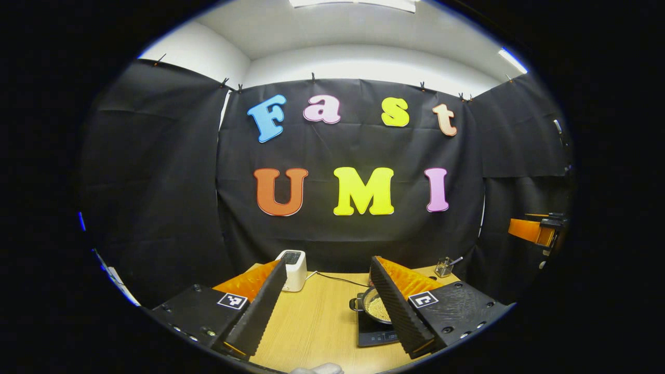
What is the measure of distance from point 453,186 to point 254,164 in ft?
3.06

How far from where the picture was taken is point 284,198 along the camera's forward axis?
675 millimetres

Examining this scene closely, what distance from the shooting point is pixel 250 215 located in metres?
0.67

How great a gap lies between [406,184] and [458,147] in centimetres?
37.7

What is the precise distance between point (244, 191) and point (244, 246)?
31.6 centimetres

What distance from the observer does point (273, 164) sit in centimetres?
66.9

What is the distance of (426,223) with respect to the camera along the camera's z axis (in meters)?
0.66

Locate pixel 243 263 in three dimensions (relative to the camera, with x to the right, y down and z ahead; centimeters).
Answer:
(-45.9, 43.1, 70.2)

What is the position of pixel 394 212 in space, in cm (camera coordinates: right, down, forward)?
(26.0, 10.5, 65.8)

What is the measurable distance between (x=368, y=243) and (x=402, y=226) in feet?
0.56

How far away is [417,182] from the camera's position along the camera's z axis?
65.1cm

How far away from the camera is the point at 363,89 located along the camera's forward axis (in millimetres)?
635

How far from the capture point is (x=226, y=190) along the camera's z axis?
0.67 metres

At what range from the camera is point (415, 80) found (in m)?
0.65

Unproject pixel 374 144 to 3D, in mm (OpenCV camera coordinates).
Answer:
(177, -214, 648)

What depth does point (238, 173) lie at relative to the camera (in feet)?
2.20

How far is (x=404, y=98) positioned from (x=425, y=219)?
65.4cm

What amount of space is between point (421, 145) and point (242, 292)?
30.63 inches
